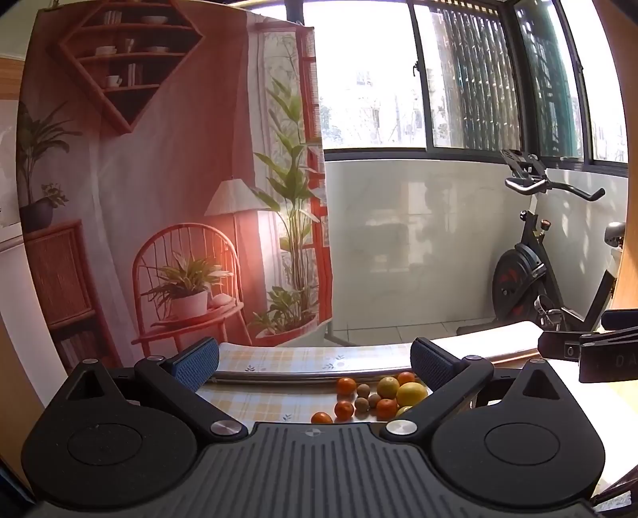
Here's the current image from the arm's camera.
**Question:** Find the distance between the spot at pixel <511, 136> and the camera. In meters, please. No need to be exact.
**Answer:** Roughly 1.52 m.

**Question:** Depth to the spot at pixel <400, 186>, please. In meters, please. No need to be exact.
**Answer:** I'd say 1.52 m.

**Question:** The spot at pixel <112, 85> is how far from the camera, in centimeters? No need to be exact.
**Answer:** 64 cm, roughly.

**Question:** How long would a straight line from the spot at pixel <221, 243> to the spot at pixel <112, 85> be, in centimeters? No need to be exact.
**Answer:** About 70 cm, straight-line.

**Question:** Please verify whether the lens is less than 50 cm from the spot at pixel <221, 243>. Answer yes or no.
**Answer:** No

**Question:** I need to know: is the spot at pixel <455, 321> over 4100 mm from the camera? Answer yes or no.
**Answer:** No

